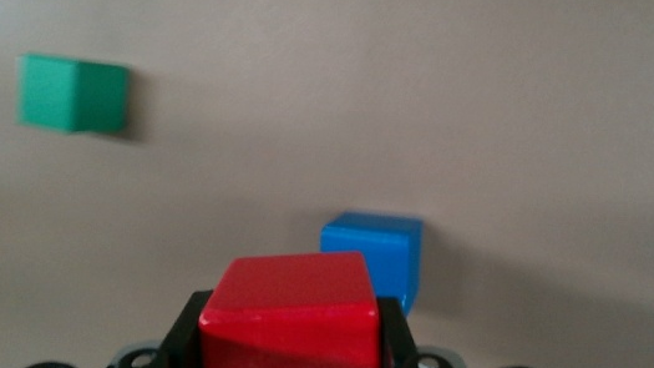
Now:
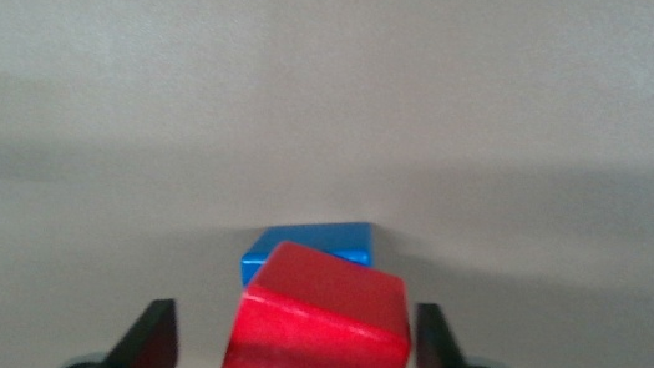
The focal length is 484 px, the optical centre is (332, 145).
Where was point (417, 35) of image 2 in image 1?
[475, 78]
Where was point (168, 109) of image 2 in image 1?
[285, 115]
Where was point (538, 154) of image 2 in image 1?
[564, 181]
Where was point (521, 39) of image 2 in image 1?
[559, 88]
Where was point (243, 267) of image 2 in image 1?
[323, 233]
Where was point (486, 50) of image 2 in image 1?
[529, 94]
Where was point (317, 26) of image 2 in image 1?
[398, 65]
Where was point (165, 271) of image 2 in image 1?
[269, 232]
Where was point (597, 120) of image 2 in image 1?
[618, 159]
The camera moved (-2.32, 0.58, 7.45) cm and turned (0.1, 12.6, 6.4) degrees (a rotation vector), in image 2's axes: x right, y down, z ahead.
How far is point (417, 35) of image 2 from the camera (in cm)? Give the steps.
In image 1: (475, 78)
Lens distortion: small
Corrected for the turn = (475, 78) rotated by (-0.1, -12.6, -6.4) degrees = (357, 72)
Shift in x = 357 - 417 = -60 px
Pixels from centre = 357 - 332 = 25 px
Depth = (focal length * move right - pixels from centre * move ahead) / shift = (484 * (-2.32) - 25 * 7.45) / (-60) = (-1122.88 - 186.25) / (-60) = -1309.13 / (-60) = 21.8 cm
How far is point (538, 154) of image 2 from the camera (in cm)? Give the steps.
In image 1: (564, 181)
Lens distortion: small
Corrected for the turn = (564, 181) rotated by (-0.1, -12.6, -6.4) degrees = (446, 161)
Shift in x = 446 - 538 = -92 px
Pixels from centre = 446 - 332 = 114 px
Depth = (focal length * move right - pixels from centre * move ahead) / shift = (484 * (-2.32) - 114 * 7.45) / (-92) = (-1122.88 - 849.3) / (-92) = -1972.18 / (-92) = 21.4 cm
